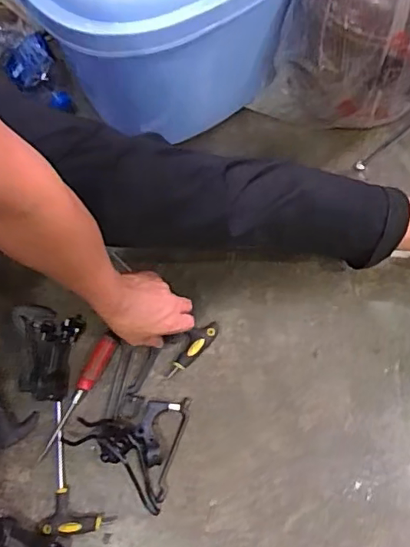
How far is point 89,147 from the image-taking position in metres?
0.55

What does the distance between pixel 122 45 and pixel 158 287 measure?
0.915ft

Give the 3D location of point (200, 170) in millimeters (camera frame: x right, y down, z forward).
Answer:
(-5, -113, 597)

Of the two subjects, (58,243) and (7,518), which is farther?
(7,518)

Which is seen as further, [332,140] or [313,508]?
[332,140]

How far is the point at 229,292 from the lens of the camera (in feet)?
2.60

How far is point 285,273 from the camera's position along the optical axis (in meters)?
0.80

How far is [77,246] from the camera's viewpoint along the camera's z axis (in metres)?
0.49

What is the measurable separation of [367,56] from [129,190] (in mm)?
364

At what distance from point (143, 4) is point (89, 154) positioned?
0.16 meters

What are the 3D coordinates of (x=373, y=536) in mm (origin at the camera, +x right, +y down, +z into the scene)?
(223, 348, 687)

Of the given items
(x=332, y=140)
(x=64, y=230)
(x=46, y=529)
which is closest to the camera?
(x=64, y=230)

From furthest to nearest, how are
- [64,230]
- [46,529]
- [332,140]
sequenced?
1. [332,140]
2. [46,529]
3. [64,230]

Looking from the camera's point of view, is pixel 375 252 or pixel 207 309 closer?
pixel 375 252

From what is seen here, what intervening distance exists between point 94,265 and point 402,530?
53.8cm

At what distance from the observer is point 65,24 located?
568 mm

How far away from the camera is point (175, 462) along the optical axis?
2.420 feet

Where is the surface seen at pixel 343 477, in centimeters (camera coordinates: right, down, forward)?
(19.0, 27.9, 71.5)

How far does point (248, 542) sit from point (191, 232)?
42.1 cm

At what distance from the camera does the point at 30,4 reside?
578 millimetres

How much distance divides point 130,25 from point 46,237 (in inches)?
10.02

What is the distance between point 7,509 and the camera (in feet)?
2.35

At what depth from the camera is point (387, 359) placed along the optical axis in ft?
2.50
